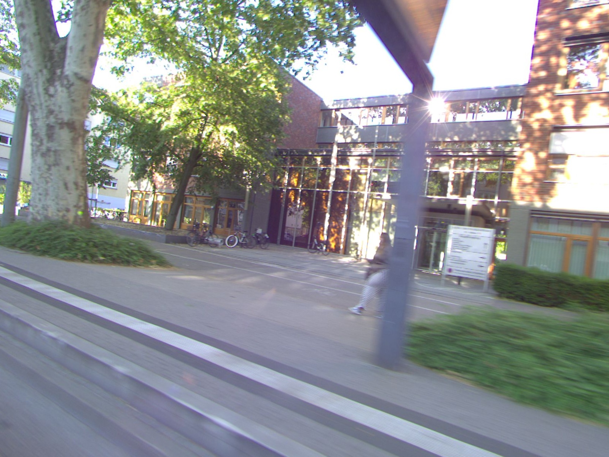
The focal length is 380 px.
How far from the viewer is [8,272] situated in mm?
6112

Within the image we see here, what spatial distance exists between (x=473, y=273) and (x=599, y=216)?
174 inches

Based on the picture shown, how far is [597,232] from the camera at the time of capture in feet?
40.8

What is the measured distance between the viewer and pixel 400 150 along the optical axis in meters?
3.72

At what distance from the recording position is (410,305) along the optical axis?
3.59 meters

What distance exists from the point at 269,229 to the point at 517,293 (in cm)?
2107

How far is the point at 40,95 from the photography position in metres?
8.72

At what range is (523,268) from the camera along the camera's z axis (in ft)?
39.8

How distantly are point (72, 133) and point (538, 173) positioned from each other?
14613mm

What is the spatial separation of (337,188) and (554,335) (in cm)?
2958

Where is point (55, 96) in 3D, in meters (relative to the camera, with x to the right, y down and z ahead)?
(-5.60, -2.86, 8.75)

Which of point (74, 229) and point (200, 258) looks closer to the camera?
point (74, 229)

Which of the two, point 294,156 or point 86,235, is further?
point 294,156

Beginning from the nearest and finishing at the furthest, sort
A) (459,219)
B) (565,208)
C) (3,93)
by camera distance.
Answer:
(565,208) < (459,219) < (3,93)

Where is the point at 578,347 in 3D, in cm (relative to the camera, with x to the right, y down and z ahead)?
(288, 120, 382)

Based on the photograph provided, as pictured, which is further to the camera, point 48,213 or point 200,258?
point 200,258

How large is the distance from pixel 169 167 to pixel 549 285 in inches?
990

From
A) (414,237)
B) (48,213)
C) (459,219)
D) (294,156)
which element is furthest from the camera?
(294,156)

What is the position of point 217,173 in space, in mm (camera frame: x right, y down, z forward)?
(-4915, -3001, 21614)

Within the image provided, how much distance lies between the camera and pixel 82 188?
30.9 ft

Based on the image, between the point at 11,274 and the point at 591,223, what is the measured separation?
637 inches

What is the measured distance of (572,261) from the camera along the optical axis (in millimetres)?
13049

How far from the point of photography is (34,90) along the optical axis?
8685mm
